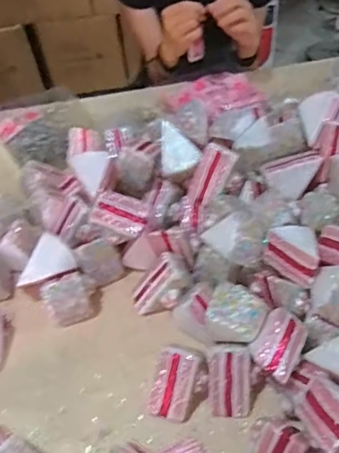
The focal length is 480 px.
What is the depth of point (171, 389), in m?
0.556
